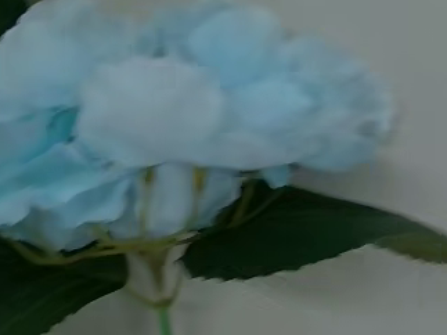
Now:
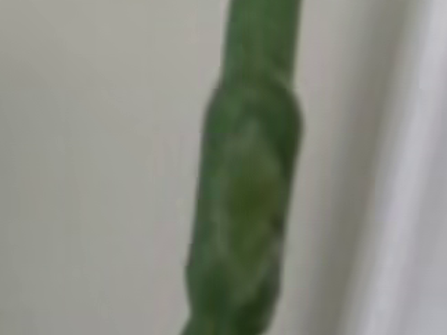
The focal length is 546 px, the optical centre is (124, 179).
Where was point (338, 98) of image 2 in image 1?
out of view
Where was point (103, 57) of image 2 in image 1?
out of view
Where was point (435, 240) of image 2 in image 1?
out of view
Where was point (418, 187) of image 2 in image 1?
out of view
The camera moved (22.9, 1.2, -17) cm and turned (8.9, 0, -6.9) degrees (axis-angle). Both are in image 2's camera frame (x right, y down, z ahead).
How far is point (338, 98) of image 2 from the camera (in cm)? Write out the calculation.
Same point in image 1: out of view, so can't triangulate
Estimated depth ≈ 28.1 cm
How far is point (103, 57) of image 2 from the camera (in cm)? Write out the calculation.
Same point in image 1: out of view, so can't triangulate
Estimated depth ≈ 32.2 cm
